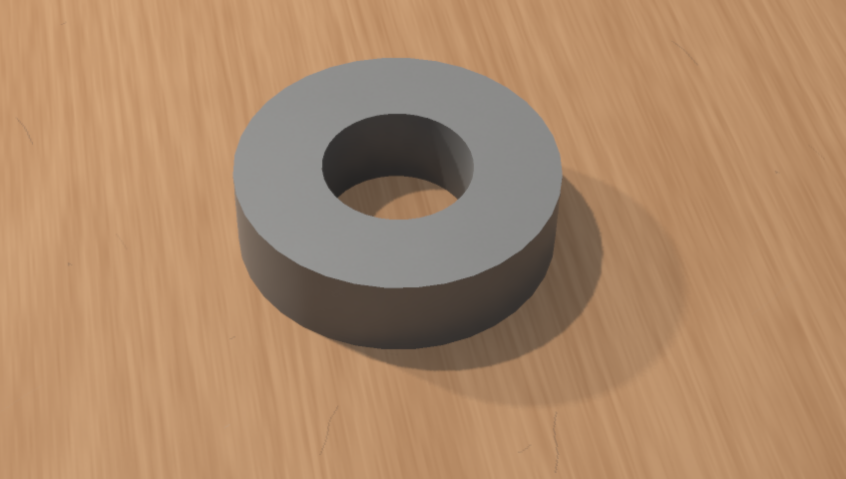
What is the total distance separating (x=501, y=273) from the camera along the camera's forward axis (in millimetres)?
329

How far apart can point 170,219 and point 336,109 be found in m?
0.044

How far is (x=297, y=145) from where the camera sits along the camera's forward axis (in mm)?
348

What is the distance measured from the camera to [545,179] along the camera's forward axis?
34.3 cm

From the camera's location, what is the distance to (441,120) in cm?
35.4

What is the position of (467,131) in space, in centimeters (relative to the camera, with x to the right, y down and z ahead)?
(1.0, -2.3, 35.2)

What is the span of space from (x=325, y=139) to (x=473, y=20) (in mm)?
75

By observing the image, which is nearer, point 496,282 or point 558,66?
point 496,282

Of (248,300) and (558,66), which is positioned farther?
(558,66)

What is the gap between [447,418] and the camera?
32.3cm

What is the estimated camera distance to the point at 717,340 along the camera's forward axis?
0.338 m

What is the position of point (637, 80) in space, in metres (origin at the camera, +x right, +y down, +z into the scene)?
(0.052, -0.038, 0.394)

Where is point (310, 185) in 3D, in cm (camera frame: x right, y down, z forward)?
(-2.3, -1.1, 34.0)

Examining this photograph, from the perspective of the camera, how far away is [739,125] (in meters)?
0.383

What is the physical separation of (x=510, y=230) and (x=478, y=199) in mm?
11

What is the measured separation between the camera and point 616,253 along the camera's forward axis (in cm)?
35.4

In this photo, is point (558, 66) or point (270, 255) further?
point (558, 66)

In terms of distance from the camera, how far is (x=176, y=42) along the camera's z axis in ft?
1.311

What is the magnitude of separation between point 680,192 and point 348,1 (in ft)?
0.332

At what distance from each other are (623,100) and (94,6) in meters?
0.133

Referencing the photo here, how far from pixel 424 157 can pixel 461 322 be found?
0.047 meters
